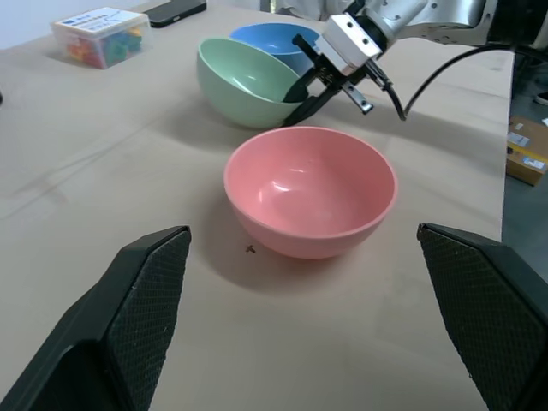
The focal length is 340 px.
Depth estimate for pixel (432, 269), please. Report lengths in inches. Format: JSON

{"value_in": 3.8}

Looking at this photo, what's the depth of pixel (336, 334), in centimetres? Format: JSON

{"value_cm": 22.9}

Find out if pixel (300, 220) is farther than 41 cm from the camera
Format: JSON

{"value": false}

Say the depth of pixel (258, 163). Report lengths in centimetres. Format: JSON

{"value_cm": 31.6}

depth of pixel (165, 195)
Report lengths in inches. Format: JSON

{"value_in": 12.9}

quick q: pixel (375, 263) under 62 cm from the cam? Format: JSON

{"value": true}

